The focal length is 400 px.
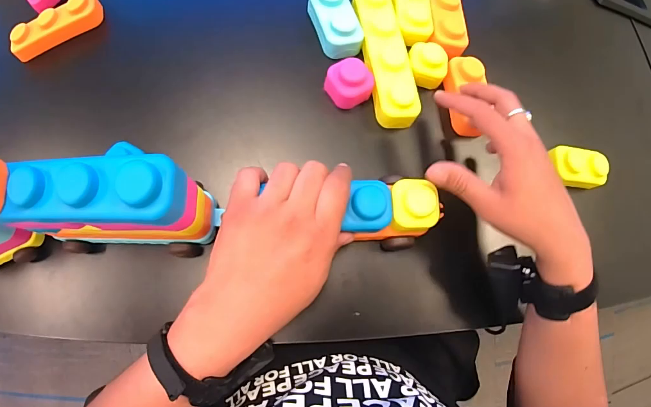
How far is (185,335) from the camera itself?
0.27m

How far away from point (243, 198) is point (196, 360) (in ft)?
0.42

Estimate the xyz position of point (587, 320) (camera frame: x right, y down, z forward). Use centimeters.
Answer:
(24.2, 9.8, 29.2)

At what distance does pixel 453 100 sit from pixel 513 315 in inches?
9.26

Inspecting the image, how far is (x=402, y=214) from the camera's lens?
0.34 metres

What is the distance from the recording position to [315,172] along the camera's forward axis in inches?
12.08

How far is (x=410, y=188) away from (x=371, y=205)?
3.6 centimetres

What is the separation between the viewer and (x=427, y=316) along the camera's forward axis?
15.62 inches

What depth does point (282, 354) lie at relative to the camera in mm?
371

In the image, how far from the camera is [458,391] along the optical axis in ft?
1.71

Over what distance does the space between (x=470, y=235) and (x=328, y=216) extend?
0.655 ft

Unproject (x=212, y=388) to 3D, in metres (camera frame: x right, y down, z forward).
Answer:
(-0.088, 0.143, 0.276)

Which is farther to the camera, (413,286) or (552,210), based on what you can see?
(413,286)

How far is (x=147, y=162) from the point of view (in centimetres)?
22.5

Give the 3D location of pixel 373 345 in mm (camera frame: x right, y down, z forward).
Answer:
(60, 171, 457)

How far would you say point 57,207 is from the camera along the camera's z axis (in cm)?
22.5

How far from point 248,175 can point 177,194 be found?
7.5 cm

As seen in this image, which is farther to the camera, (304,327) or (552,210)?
(304,327)

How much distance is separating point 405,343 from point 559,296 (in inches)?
9.33

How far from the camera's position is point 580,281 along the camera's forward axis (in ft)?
0.93
